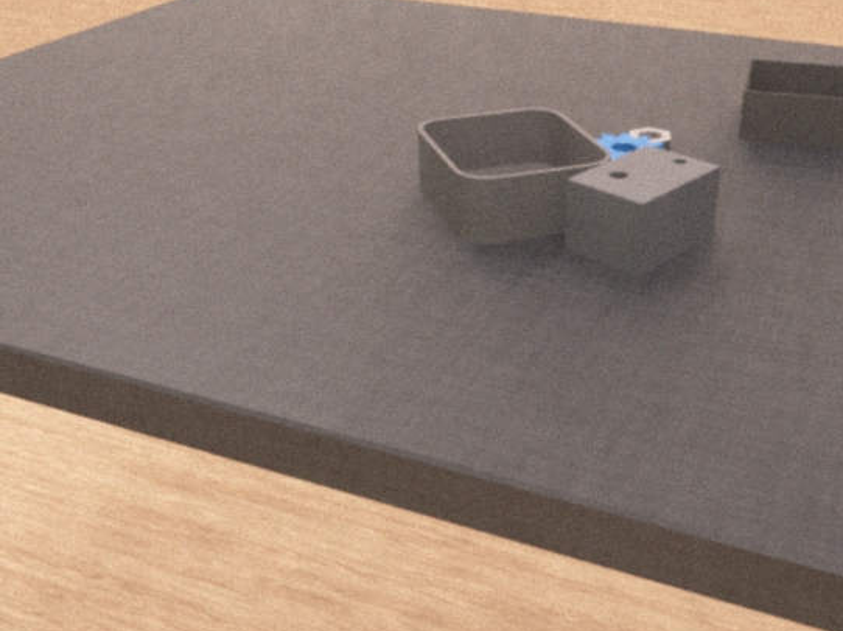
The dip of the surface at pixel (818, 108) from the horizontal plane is 90 degrees.
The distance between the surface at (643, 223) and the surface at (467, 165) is 0.168 metres.
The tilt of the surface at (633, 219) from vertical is 0 degrees.
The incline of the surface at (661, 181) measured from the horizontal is 0 degrees.
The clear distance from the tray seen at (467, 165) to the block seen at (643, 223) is 0.005 metres.
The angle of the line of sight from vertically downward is 61 degrees.
